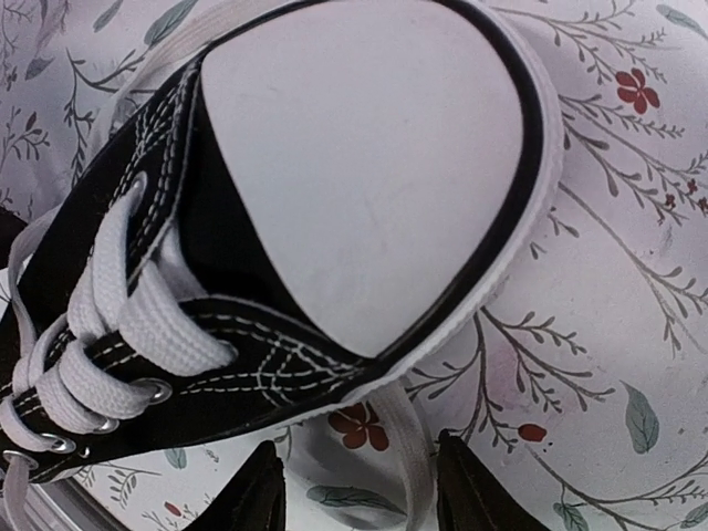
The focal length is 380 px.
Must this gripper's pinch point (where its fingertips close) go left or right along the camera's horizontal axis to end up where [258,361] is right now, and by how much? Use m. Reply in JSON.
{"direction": "left", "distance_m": 0.018}

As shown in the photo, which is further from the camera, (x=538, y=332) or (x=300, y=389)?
(x=538, y=332)

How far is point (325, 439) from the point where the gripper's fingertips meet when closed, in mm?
13

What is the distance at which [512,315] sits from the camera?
0.292ft

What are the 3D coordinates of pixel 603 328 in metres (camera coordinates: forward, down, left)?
(0.084, 0.017, -0.065)

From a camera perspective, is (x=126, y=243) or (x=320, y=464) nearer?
(x=126, y=243)

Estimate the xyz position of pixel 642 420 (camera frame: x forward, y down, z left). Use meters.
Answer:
(0.081, 0.046, -0.083)

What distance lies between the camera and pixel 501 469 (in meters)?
0.091

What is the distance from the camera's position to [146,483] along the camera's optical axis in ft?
0.395

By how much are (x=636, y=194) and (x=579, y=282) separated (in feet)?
0.097

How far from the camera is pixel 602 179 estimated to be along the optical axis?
82mm

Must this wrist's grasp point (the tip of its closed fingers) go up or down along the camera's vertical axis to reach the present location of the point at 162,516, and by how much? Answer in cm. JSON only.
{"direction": "down", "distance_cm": 5.5}

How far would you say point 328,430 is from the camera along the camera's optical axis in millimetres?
101

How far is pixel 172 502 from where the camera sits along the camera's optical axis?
0.118 meters

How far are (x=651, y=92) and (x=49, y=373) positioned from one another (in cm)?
16.3

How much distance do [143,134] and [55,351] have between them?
5.0cm

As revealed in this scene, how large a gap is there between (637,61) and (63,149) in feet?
0.692

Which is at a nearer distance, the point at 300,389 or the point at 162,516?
the point at 300,389

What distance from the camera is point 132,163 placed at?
0.228 ft

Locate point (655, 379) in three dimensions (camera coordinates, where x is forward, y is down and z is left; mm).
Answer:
(80, 33, -85)

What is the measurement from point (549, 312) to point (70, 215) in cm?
13.0

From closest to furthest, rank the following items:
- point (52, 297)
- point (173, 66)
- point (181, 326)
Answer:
point (181, 326) → point (52, 297) → point (173, 66)

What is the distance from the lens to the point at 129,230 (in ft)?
0.201

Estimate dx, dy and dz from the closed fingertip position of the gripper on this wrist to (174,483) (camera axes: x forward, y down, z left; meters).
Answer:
(0.023, 0.033, 0.071)

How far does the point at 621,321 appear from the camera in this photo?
0.082 meters

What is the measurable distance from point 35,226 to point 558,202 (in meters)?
0.175

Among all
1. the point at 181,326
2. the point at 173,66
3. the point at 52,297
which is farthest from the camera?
the point at 173,66
